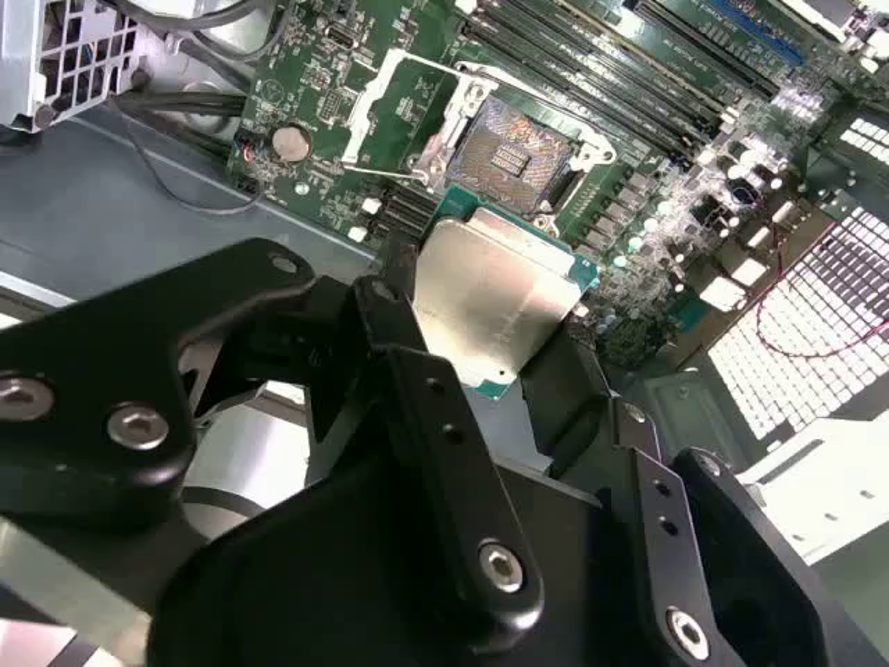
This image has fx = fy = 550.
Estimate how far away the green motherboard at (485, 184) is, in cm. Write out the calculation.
Real size ≈ 32.9 cm
Edges: (241, 184), (804, 184)
Apparent size = 804 - 241 = 563 px
Distance = focal length * real size / apparent size = 550 * 32.9 / 563 = 32.1 cm
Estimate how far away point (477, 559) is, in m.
0.063
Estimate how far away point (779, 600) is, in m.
0.091
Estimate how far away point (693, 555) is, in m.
0.082
